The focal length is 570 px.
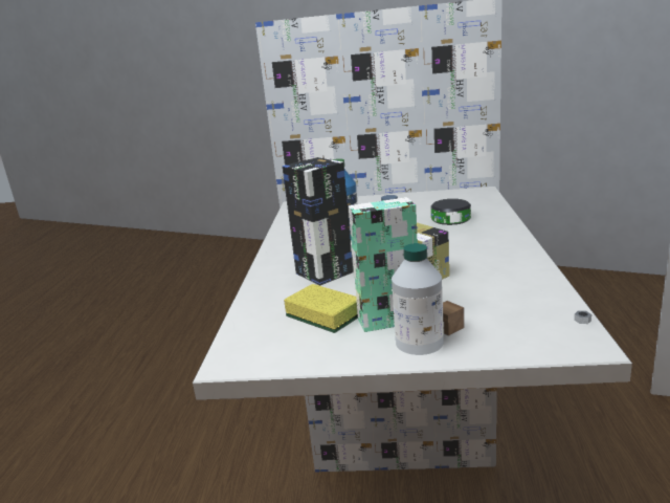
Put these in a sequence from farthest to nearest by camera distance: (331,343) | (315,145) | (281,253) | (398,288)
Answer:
(315,145) → (281,253) → (331,343) → (398,288)

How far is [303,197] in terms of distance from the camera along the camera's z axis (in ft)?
3.055

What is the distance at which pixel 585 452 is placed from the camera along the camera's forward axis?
1.779m

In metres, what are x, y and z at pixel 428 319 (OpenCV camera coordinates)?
(0.119, 0.086, 0.723)

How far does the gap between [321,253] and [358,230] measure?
0.696ft

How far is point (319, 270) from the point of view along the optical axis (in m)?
0.963

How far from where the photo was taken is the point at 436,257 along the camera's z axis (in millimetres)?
926

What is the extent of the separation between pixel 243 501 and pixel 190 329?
1.213 meters

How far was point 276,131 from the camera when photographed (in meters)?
1.417

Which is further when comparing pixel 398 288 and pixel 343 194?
pixel 343 194

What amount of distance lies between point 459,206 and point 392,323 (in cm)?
46.4

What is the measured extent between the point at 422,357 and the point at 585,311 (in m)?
0.245

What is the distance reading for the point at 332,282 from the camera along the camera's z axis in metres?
0.981

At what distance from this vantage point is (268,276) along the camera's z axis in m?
1.032

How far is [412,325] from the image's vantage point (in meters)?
0.727

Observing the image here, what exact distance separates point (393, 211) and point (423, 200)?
2.109ft

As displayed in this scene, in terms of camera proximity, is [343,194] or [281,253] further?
[281,253]

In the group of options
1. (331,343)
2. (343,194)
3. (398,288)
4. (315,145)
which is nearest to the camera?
(398,288)

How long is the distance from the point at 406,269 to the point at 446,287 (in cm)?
22.5

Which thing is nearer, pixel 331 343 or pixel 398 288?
pixel 398 288

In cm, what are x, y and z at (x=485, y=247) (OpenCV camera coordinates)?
(28.1, -0.7, 106.2)

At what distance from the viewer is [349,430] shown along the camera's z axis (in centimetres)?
174.0

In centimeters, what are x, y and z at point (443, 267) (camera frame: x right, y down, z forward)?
(18.0, 2.7, 94.3)
